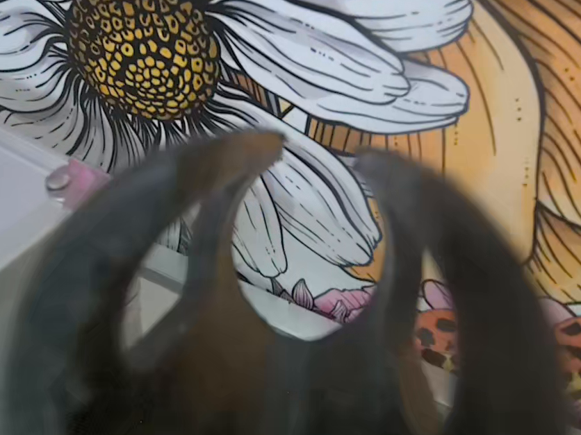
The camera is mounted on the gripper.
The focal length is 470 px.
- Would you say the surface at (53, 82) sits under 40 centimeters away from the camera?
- Yes.
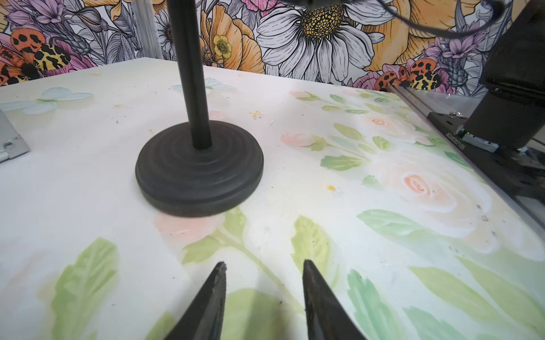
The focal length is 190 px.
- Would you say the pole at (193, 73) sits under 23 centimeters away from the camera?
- Yes.
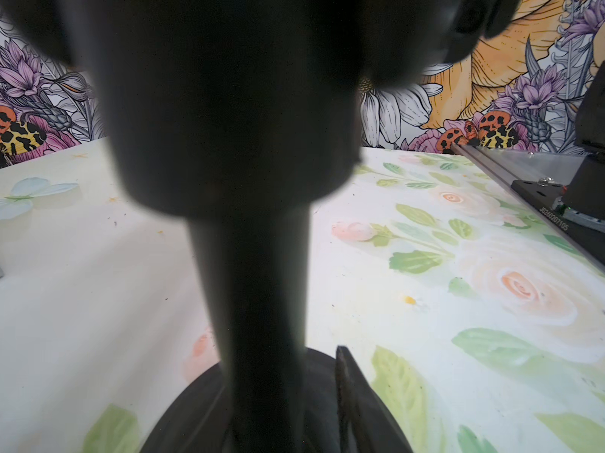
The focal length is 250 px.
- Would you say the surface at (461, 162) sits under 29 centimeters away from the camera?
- No.
